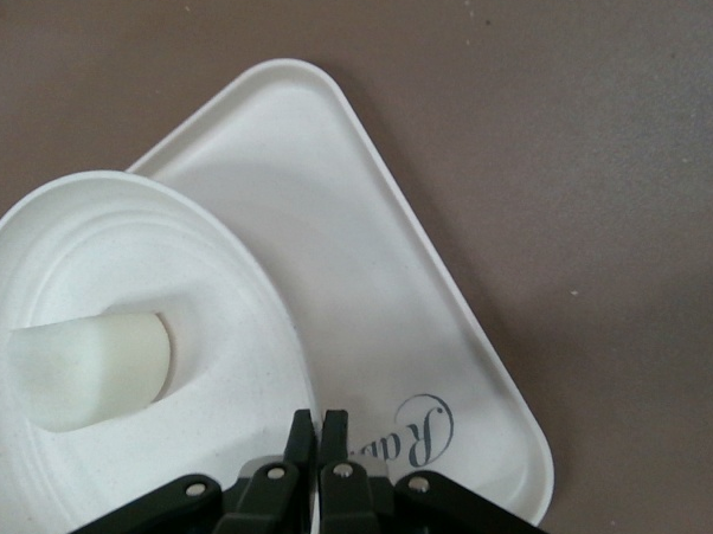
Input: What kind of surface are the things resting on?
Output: A plain brown surface
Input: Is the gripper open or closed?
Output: The gripper looks closed, with its two black fingers together.
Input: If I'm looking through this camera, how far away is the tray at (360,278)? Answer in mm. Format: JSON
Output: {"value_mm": 196}
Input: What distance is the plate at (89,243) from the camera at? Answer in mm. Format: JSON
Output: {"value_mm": 179}
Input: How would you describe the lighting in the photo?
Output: Dim and soft, with gentle shadows
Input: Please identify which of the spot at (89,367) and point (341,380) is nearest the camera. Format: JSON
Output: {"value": "spot at (89,367)"}
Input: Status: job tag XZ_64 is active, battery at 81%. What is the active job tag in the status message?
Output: The active job tag is XZ_64.
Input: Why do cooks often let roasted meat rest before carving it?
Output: Resting helps the meat keep more of its juices when it is cut.
